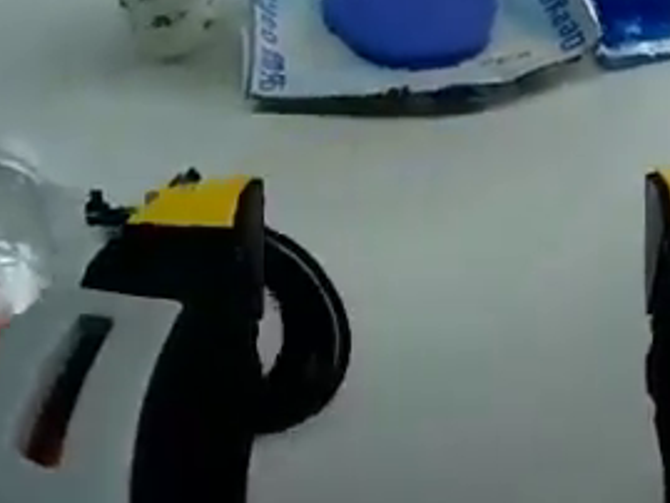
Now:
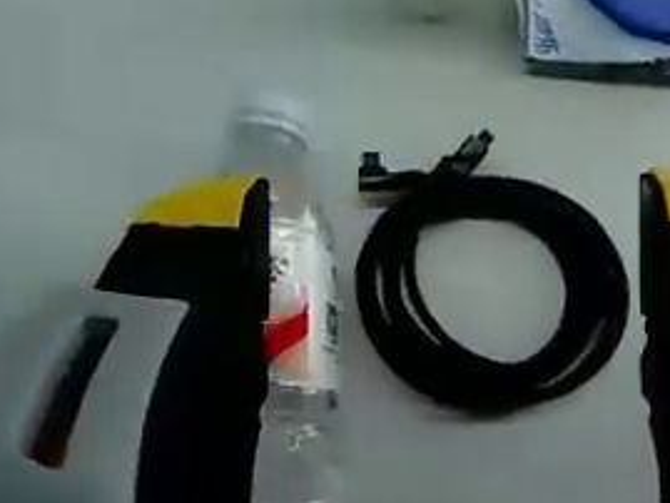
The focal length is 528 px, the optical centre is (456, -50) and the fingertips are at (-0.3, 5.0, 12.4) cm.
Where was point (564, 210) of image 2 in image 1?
[276, 245]
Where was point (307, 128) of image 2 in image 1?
[37, 169]
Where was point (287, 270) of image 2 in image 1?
out of view
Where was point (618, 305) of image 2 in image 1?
[336, 340]
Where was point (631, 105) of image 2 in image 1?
[375, 136]
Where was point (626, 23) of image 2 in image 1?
[365, 52]
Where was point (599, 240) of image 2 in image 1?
[313, 275]
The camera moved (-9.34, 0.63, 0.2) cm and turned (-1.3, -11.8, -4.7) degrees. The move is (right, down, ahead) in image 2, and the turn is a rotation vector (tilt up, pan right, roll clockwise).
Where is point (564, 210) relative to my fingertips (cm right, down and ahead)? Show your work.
Same point in image 1: (276, 245)
Lens distortion: too large to triangulate
Depth by eye ≈ 20.3 cm
Right of the camera ≈ 4.6 cm
Down from the camera ≈ 11.1 cm
Offset = (right, down, depth) − fingertips = (4.6, 11.1, 20.3) − (-0.3, 5.0, 12.4) = (4.9, 6.1, 7.9) cm
Is that point where the fingertips would close? no
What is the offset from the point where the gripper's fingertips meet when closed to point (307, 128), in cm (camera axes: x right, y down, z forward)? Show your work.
Same point in image 1: (37, 169)
Lens distortion: too large to triangulate
Depth by eye ≈ 22.5 cm
Right of the camera ≈ -6.8 cm
Down from the camera ≈ 8.2 cm
Offset = (right, down, depth) − fingertips = (-6.8, 8.2, 22.5) − (-0.3, 5.0, 12.4) = (-6.5, 3.2, 10.1) cm
Is that point where the fingertips would close? no
